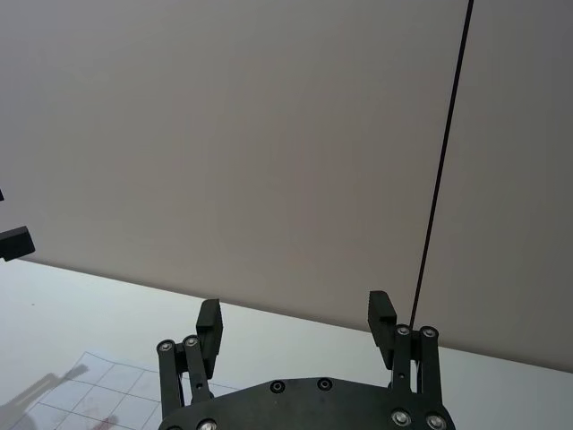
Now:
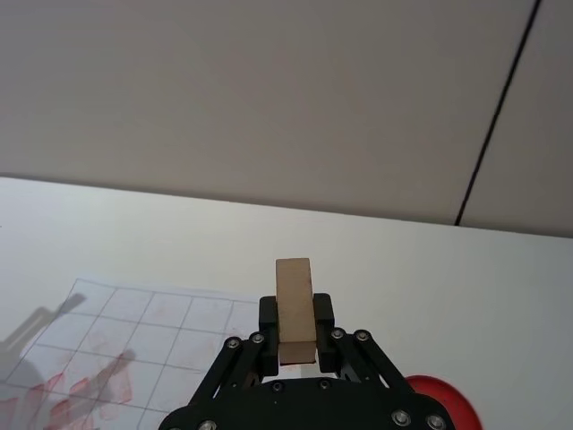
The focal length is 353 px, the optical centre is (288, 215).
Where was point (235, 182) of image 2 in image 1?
[228, 287]
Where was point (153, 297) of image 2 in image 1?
[143, 374]
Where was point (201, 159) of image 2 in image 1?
[203, 266]
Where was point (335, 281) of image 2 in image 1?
[294, 376]
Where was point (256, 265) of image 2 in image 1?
[232, 356]
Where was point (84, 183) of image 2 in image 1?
[106, 276]
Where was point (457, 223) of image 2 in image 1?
hidden
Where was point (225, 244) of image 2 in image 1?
hidden
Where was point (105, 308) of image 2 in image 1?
[102, 379]
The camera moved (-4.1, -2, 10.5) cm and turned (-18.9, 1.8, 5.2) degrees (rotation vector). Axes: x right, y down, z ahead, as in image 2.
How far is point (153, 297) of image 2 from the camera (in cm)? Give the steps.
In image 1: (143, 374)
Lens distortion: small
With the camera's turn undone = (143, 374) rotated by (18.9, -1.8, -5.2) degrees = (152, 261)
Disparity in y = 261 - 297 = -36 px
Pixels from centre = 261 - 215 = 46 px
Depth = (focal length * move down - pixels from centre * move ahead) / disparity = (353 * (-2) - 46 * 10.5) / (-36) = (-706 - 483) / (-36) = -1189 / (-36) = 33.0 cm
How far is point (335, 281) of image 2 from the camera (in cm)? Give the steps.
In image 1: (294, 376)
Lens distortion: small
With the camera's turn undone = (294, 376) rotated by (18.9, -1.8, -5.2) degrees = (291, 249)
Disparity in x = 291 - 335 = -44 px
Pixels from centre = 291 - 288 = 3 px
Depth = (focal length * move right - pixels from centre * move ahead) / disparity = (353 * (-4.1) - 3 * 10.5) / (-44) = (-1447.3 - 31.5) / (-44) = -1478.8 / (-44) = 33.6 cm
